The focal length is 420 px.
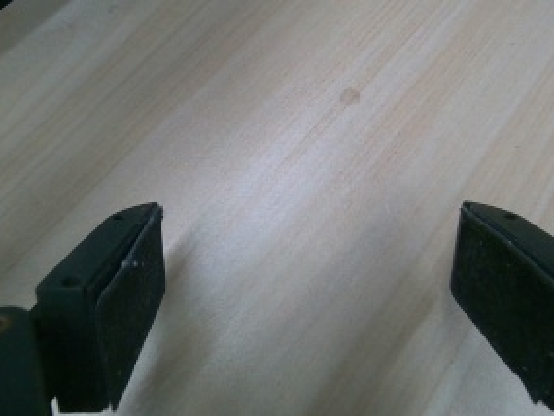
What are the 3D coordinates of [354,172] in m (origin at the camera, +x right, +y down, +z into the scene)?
(0.023, -0.010, 0.123)

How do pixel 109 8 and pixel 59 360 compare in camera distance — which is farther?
pixel 109 8

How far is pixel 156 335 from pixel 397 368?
61 mm

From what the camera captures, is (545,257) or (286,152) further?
(286,152)

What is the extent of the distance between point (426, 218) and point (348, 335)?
39 millimetres

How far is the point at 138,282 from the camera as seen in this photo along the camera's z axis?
0.080 meters

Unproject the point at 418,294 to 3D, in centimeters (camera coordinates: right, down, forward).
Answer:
(3.7, 2.3, 11.2)

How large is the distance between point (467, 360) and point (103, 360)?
0.087m

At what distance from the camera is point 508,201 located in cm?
12.2

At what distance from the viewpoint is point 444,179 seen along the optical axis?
0.124 m

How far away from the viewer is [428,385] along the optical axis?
0.105m

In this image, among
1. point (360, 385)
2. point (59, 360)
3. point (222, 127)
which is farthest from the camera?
point (222, 127)

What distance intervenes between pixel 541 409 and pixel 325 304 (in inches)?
2.27

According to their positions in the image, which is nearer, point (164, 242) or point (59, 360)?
point (59, 360)

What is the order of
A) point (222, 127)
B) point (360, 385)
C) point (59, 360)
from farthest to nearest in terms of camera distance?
point (222, 127)
point (360, 385)
point (59, 360)

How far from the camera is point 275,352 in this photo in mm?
106

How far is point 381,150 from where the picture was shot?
4.96 inches

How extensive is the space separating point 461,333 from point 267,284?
52 millimetres

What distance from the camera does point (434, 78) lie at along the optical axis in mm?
135

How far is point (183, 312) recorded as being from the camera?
4.28 inches

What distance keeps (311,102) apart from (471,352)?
0.271 ft

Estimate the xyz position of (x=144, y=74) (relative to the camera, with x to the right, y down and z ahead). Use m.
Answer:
(-0.042, -0.042, 0.131)

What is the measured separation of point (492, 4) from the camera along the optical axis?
5.74 inches
